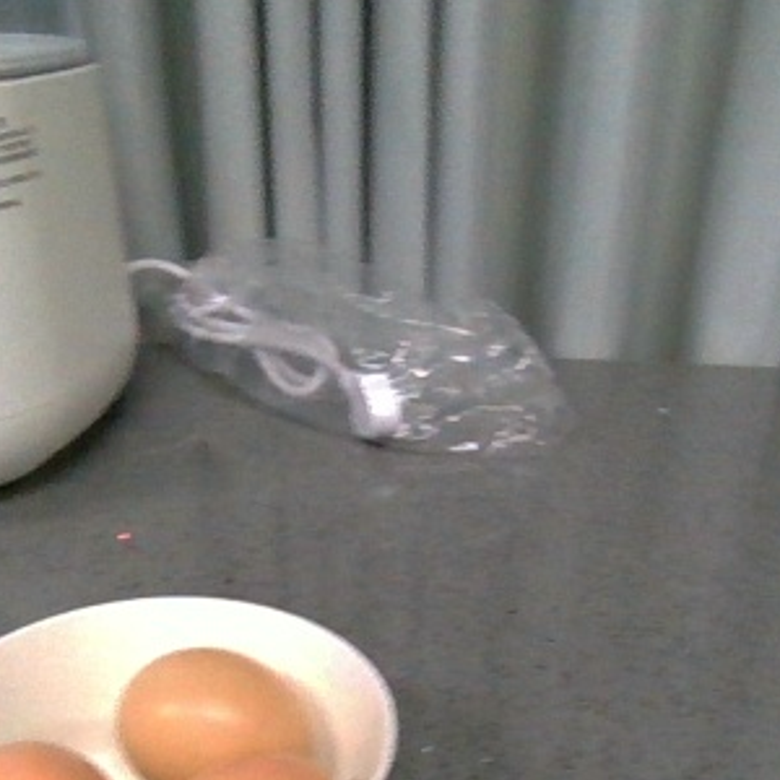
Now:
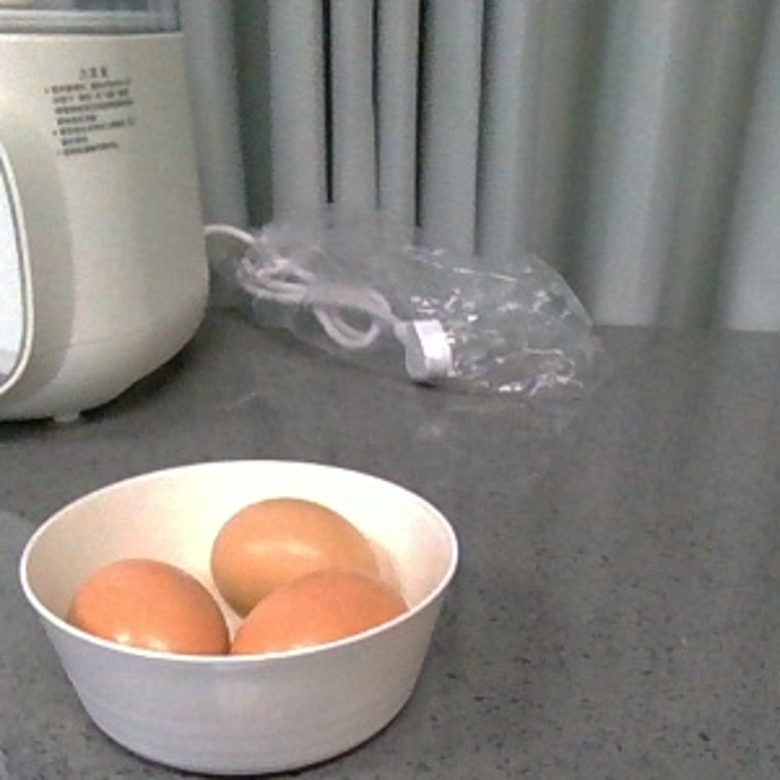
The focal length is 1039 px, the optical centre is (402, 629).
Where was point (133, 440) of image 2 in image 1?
[51, 523]
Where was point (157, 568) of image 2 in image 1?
[47, 755]
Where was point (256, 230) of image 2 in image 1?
[190, 262]
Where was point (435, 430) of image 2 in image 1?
[386, 497]
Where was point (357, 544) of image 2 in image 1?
[286, 703]
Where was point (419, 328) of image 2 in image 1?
[366, 383]
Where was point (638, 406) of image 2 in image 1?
[602, 465]
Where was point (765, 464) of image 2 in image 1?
[739, 538]
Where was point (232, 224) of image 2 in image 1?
[163, 255]
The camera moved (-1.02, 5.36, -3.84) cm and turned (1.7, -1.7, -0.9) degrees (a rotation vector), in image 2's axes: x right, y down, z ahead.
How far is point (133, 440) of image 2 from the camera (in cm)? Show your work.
In image 1: (51, 523)
Lens distortion: small
Without the rotation = (51, 523) rotated by (-1.7, 1.7, 0.9) degrees = (87, 550)
Shift in y = 550 − 440 = 110 px
Pixels from centre = 550 − 629 = -79 px
Depth = (focal length × move down − pixels from centre × move ahead) ÷ shift = (1039 × 5.36 − (-79) × (-3.84)) ÷ 110 = (5569.04 − 303.36) ÷ 110 = 5265.68 ÷ 110 = 47.9 cm
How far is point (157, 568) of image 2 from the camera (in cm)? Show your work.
In image 1: (47, 755)
Lens distortion: small
Without the rotation = (47, 755) rotated by (-1.7, 1.7, 0.9) degrees = (78, 780)
Shift in y = 780 − 568 = 212 px
Pixels from centre = 780 − 629 = 151 px
Depth = (focal length × move down − pixels from centre × move ahead) ÷ shift = (1039 × 5.36 − 151 × (-3.84)) ÷ 212 = (5569.04 − (-579.84)) ÷ 212 = 6148.88 ÷ 212 = 29.0 cm
